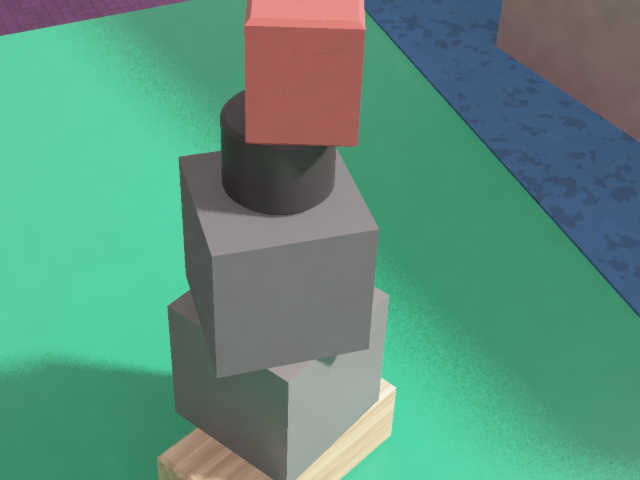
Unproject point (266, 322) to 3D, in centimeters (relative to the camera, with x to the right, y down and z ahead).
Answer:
(-1.4, 2.2, 29.1)

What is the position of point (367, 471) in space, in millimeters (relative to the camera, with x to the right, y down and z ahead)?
(16, 77, 368)

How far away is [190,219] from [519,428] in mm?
152

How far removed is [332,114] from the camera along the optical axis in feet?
0.862

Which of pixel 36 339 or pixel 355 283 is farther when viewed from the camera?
pixel 36 339

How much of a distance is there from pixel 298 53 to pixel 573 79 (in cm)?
32.1

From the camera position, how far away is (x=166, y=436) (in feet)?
1.235

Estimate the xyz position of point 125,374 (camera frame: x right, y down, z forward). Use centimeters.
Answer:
(-7.0, 4.8, 39.8)

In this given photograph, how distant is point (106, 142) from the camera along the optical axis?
0.508m

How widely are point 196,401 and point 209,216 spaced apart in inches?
3.07

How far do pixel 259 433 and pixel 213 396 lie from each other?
0.018 metres

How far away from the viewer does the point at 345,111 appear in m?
0.262

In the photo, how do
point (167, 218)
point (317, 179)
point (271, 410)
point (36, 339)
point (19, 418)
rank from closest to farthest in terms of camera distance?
point (317, 179) < point (271, 410) < point (19, 418) < point (36, 339) < point (167, 218)

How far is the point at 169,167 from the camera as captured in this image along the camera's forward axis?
1.623 ft

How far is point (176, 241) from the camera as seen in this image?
45.5 cm

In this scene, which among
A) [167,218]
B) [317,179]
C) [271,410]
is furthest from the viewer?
[167,218]

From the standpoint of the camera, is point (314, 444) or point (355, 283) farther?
point (314, 444)

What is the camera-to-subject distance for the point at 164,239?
0.456 metres

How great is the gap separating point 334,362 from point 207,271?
54 mm

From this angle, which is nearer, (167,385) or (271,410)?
(271,410)

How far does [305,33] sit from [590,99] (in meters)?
0.320

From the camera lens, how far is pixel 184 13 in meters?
0.604

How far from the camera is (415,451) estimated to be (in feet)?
1.230
